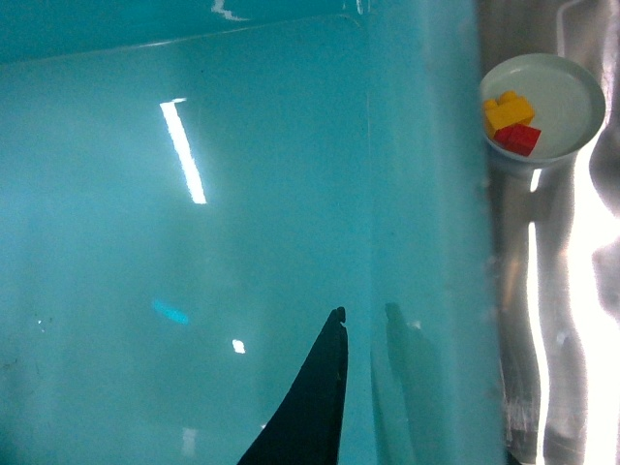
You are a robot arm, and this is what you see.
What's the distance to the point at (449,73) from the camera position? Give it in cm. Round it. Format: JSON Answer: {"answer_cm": 8}
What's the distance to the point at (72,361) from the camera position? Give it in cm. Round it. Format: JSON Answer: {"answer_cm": 17}
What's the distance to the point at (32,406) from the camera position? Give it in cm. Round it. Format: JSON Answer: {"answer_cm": 17}
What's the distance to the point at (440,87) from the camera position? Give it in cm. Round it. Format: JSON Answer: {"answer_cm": 9}
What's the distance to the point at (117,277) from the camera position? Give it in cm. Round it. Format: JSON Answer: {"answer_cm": 17}
